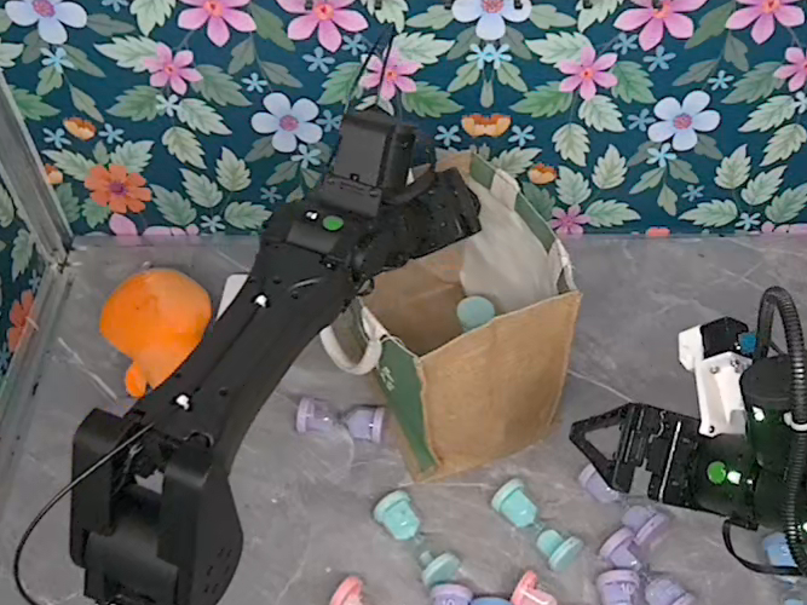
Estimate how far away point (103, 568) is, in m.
0.560
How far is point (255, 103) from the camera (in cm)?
109.3
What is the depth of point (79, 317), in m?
1.171
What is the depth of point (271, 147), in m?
1.145
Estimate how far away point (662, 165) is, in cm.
117.8
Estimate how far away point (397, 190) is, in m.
0.728
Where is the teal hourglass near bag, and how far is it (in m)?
(439, 569), 0.891 m
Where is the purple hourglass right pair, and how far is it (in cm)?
(670, 603), 87.2 cm
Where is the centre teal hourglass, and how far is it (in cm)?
(511, 497), 95.2 cm
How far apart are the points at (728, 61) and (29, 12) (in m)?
0.809
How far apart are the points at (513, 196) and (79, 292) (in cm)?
61.0
